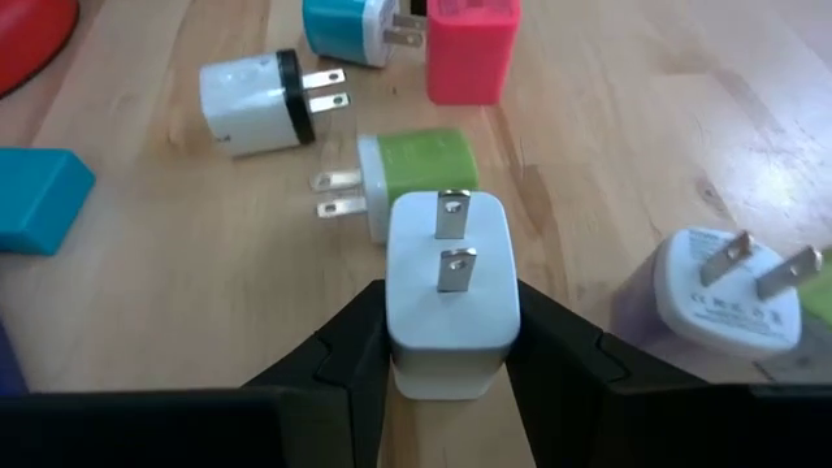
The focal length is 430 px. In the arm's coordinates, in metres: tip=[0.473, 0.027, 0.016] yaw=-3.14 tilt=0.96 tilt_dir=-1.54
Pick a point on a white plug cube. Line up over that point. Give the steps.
White plug cube: at (453, 293)
Where the gripper would land: (456, 303)
Error right in the picture ≈ -0.002 m
Error up in the picture ≈ -0.007 m (as if seen from straight overhead; perspective puts the point's pixel above the landing spot)
Picture right, in the arm's axes = (cos(yaw), sin(yaw)) = (cos(-3.14), sin(-3.14)) = (-1.000, -0.002)
Picture up, in the arm's axes = (-sin(yaw), cos(yaw)) = (0.002, -1.000)
Move = error right * picture right + error up * picture up = -0.002 * (-1.000, -0.002) + (-0.007) * (0.002, -1.000) = (0.002, 0.007) m
New position = tip + move = (0.473, 0.027) + (0.002, 0.007) = (0.475, 0.034) m
Distance to move = sqrt(0.002^2 + 0.007^2) = 0.007 m
Already lined up (within 0.02 m)? 0.007 < 0.02, so yes
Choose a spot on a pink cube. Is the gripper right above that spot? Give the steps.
Pink cube: at (475, 52)
Where the gripper would land: (456, 303)
Error right in the picture ≈ 0.011 m
Error up in the picture ≈ 0.099 m
Picture right, in the arm's axes = (cos(yaw), sin(yaw)) = (cos(-3.14), sin(-3.14)) = (-1.000, -0.002)
Picture up, in the arm's axes = (-sin(yaw), cos(yaw)) = (0.002, -1.000)
Move = error right * picture right + error up * picture up = 0.011 * (-1.000, -0.002) + 0.099 * (0.002, -1.000) = (-0.011, -0.099) m
New position = tip + move = (0.473, 0.027) + (-0.011, -0.099) = (0.462, -0.072) m
Distance to move = sqrt((-0.011)^2 + (-0.099)^2) = 0.100 m
Lined up (within 0.02 m)? 0.100 >= 0.02, so no
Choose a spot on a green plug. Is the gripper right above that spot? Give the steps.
Green plug: at (416, 165)
Where the gripper would land: (456, 303)
Error right in the picture ≈ -0.010 m
Error up in the picture ≈ 0.040 m
Picture right, in the arm's axes = (cos(yaw), sin(yaw)) = (cos(-3.14), sin(-3.14)) = (-1.000, -0.002)
Picture up, in the arm's axes = (-sin(yaw), cos(yaw)) = (0.002, -1.000)
Move = error right * picture right + error up * picture up = -0.010 * (-1.000, -0.002) + 0.040 * (0.002, -1.000) = (0.010, -0.040) m
New position = tip + move = (0.473, 0.027) + (0.010, -0.040) = (0.483, -0.013) m
Distance to move = sqrt(0.010^2 + (-0.040)^2) = 0.041 m
Lined up (within 0.02 m)? 0.041 >= 0.02, so no
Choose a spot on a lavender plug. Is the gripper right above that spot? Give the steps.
Lavender plug: at (722, 293)
Where the gripper would land: (456, 303)
Error right in the picture ≈ 0.061 m
Error up in the picture ≈ -0.002 m
Picture right, in the arm's axes = (cos(yaw), sin(yaw)) = (cos(-3.14), sin(-3.14)) = (-1.000, -0.002)
Picture up, in the arm's axes = (-sin(yaw), cos(yaw)) = (0.002, -1.000)
Move = error right * picture right + error up * picture up = 0.061 * (-1.000, -0.002) + (-0.002) * (0.002, -1.000) = (-0.061, 0.002) m
New position = tip + move = (0.473, 0.027) + (-0.061, 0.002) = (0.412, 0.029) m
Distance to move = sqrt((-0.061)^2 + 0.002^2) = 0.061 m
Lined up (within 0.02 m)? 0.061 >= 0.02, so no
